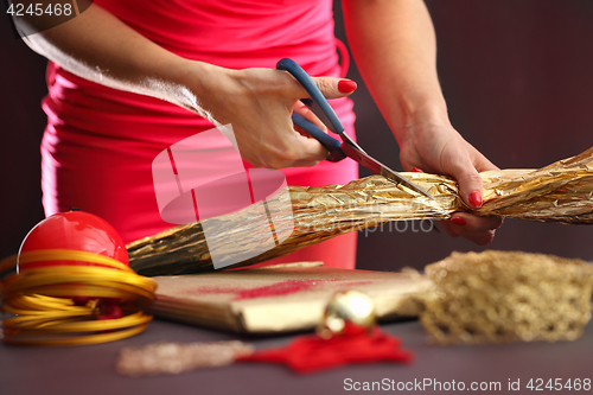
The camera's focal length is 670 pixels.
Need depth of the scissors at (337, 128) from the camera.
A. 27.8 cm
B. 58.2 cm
B.
